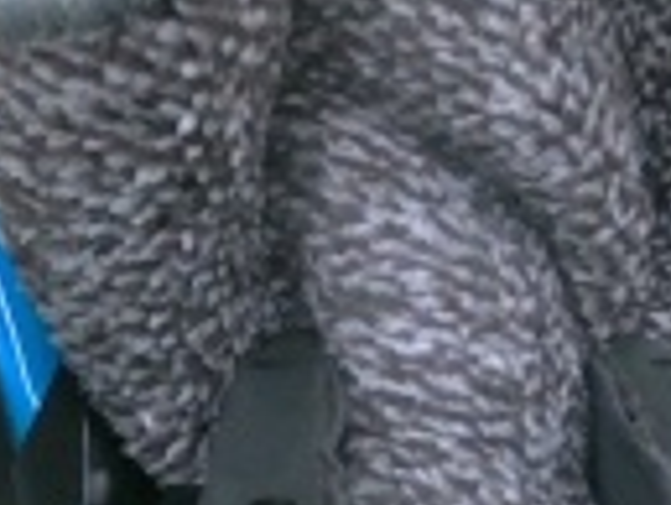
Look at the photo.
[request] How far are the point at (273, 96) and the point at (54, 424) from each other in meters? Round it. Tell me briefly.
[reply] Looks like 0.04 meters.
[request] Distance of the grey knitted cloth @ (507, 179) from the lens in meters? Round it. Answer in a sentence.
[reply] Its depth is about 0.08 meters.
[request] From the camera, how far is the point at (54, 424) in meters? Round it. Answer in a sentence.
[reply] I'd say 0.10 meters.
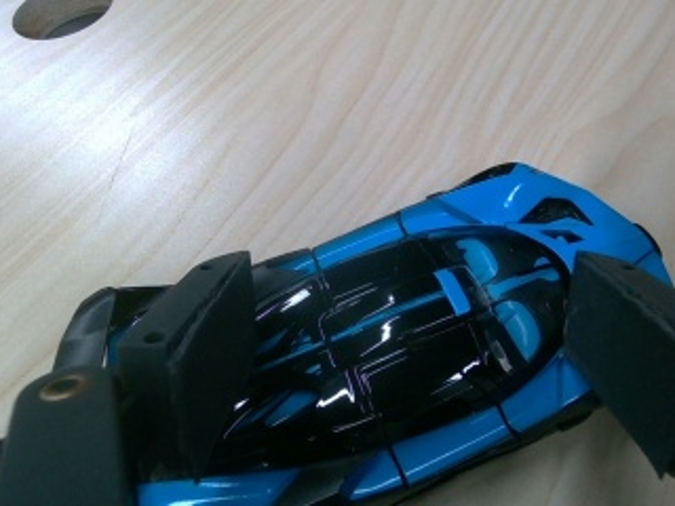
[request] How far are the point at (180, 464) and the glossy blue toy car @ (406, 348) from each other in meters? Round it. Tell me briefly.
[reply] Looks like 0.04 meters.
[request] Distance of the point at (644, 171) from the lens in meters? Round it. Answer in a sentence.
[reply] Its depth is about 0.15 meters.
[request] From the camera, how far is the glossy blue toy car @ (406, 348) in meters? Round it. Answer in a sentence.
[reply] I'd say 0.09 meters.
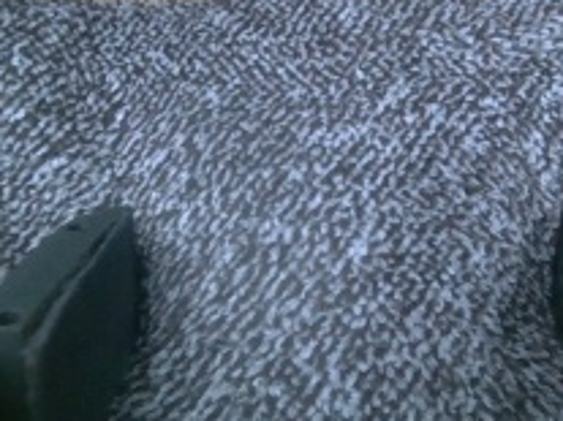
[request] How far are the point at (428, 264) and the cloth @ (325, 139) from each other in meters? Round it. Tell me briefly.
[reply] Looks like 0.03 meters.
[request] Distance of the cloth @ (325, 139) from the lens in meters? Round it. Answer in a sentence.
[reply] Its depth is about 0.11 meters.
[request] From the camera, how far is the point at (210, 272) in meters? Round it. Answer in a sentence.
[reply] I'd say 0.10 meters.
